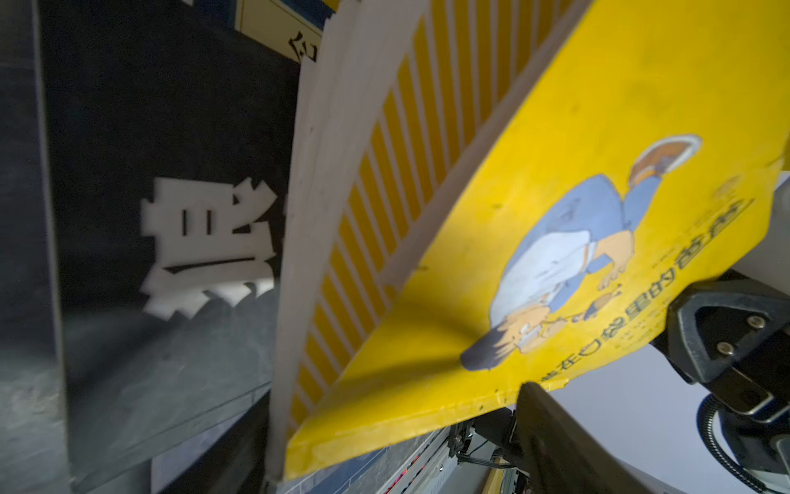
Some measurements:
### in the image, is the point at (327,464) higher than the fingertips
No.

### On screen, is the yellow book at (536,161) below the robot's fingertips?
No.

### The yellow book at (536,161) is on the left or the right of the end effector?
Right.

